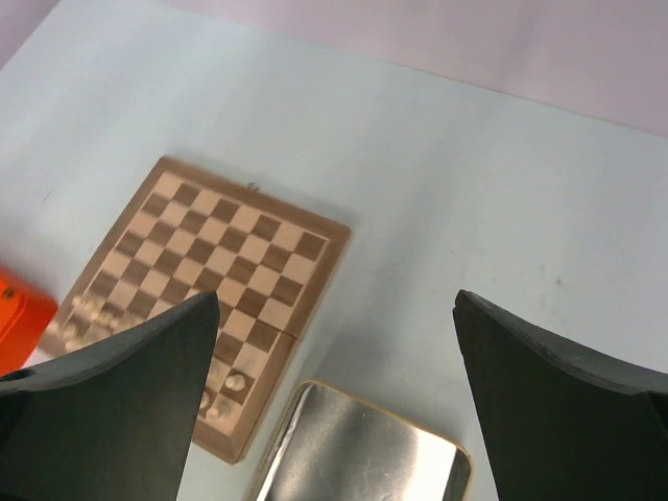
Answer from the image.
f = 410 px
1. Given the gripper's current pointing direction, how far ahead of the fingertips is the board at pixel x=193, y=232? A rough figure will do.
About 10 in
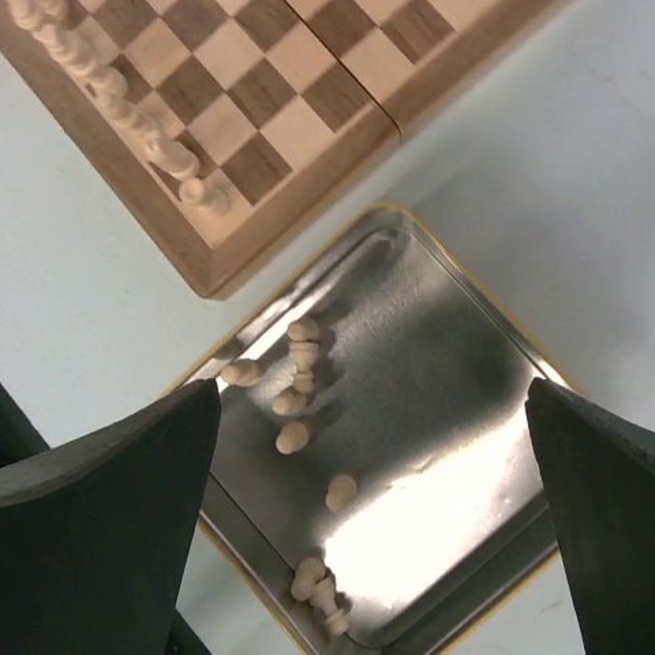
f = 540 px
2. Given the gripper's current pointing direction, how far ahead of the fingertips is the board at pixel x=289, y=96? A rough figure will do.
About 8 in
